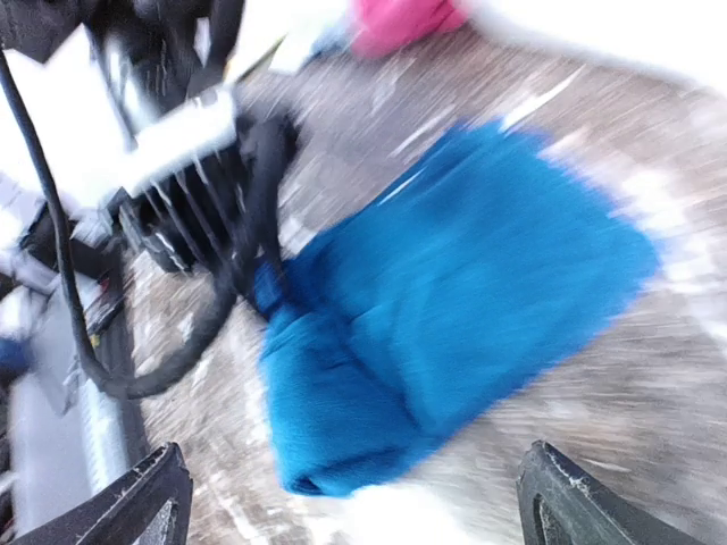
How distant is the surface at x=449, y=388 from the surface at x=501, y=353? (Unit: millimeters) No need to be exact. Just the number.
27

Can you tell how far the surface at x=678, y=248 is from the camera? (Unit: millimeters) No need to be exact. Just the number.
134

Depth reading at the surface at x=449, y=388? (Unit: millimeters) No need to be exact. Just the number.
161

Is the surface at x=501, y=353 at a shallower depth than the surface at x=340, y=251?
yes

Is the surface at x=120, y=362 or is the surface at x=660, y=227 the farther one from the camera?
surface at x=120, y=362

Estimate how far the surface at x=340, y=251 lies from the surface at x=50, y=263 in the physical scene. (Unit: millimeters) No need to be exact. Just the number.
365

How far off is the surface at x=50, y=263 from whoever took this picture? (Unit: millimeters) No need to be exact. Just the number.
356

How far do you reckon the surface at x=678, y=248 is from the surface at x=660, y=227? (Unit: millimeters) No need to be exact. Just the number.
14

